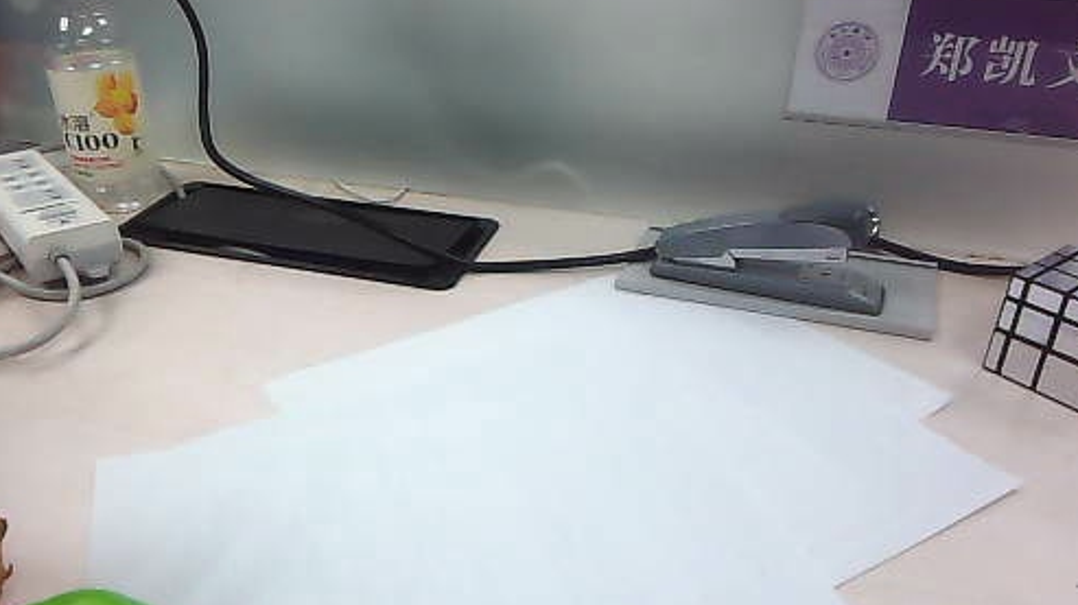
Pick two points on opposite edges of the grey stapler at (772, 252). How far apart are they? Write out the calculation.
Real size ≈ 5.0 cm
Edge pixels: (766, 294), (780, 211)
Apparent size = √((780 − 766)² + (294 − 211)²) = 84 px
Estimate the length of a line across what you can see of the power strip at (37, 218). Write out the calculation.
Real size ≈ 6.1 cm
Edge pixels: (4, 241), (79, 192)
Apparent size = √((79 − 4)² + (241 − 192)²) = 90 px
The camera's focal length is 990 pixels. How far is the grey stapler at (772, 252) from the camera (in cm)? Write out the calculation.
Distance = focal length × real size ÷ apparent size = 990 × 5.0 ÷ 84 = 58.9 cm
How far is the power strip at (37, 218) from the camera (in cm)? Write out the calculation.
Distance = focal length × real size ÷ apparent size = 990 × 6.1 ÷ 90 = 67.1 cm
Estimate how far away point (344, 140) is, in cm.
77.6
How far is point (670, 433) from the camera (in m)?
0.490
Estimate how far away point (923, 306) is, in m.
0.581
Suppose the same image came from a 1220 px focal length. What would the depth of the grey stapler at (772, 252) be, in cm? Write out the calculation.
Distance = focal length × real size ÷ apparent size = 1220 × 5.0 ÷ 84 = 72.6 cm
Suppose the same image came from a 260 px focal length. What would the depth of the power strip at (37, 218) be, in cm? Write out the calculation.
Distance = focal length × real size ÷ apparent size = 260 × 6.1 ÷ 90 = 17.6 cm
